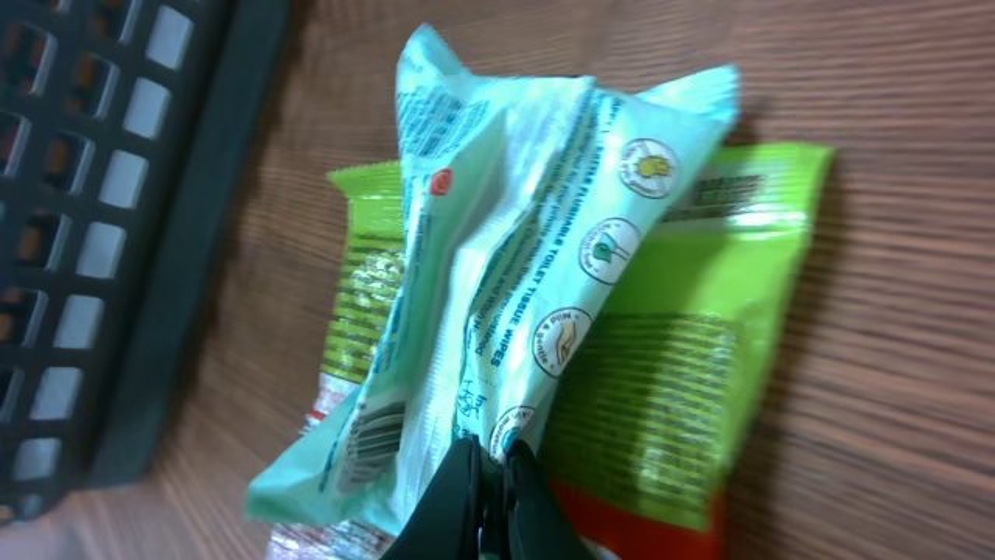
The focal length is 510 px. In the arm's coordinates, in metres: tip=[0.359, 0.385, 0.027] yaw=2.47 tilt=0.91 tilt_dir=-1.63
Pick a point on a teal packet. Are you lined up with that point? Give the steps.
Teal packet: pixel (551, 162)
Going straight down, the gripper lands at: (538, 458)
Gap right in the picture ≈ 0.015 m
Gap up in the picture ≈ 0.057 m
Picture right, in the arm's axes = (cos(yaw), sin(yaw)) = (cos(2.47), sin(2.47)) = (-0.783, 0.622)
Picture up, in the arm's axes = (-sin(yaw), cos(yaw)) = (-0.622, -0.783)
Move = gap right × picture right + gap up × picture up = 0.015 × (-0.783, 0.622) + 0.057 × (-0.622, -0.783) = (-0.047, -0.035) m
Goal = tip + move = (0.359, 0.385) + (-0.047, -0.035) = (0.312, 0.350) m
Length of the move = √((-0.047)² + (-0.035)²) = 0.059 m
Lined up (within 0.02 m)? 0.059 ≥ 0.02, so no
